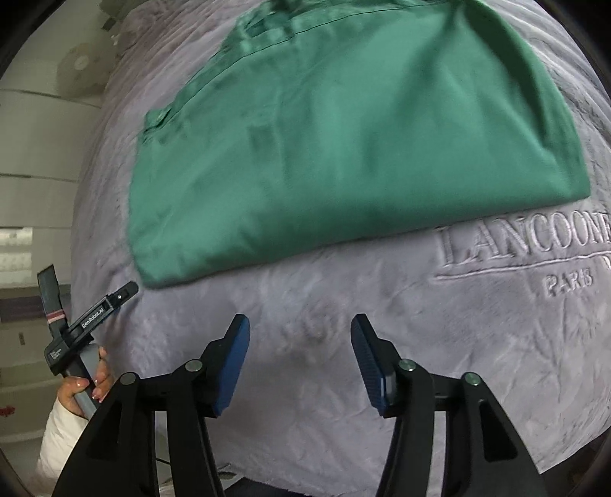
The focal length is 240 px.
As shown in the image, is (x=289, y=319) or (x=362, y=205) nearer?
(x=362, y=205)

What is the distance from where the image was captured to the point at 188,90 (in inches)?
9.09

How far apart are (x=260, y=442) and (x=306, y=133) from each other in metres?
0.27

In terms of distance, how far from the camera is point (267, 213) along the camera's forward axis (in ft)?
0.50

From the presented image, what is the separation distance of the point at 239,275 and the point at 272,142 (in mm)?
119

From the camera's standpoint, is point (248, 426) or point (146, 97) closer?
point (248, 426)

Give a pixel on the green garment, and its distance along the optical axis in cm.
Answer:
[343, 133], 12.7 cm

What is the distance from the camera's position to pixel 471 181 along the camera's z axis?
0.10 meters

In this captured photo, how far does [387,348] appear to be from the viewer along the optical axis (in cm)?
8.8

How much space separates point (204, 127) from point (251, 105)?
71mm

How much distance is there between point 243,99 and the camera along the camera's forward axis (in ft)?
0.61

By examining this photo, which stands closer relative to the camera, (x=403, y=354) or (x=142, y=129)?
(x=403, y=354)

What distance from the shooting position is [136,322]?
28.4cm

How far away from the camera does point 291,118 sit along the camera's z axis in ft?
0.49

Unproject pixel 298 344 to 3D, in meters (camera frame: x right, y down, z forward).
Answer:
(-0.003, 0.064, 0.174)

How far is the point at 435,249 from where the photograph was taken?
13.9cm

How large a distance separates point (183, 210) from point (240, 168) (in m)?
0.09

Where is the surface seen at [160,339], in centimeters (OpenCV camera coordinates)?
(-18.4, 10.3, 25.7)
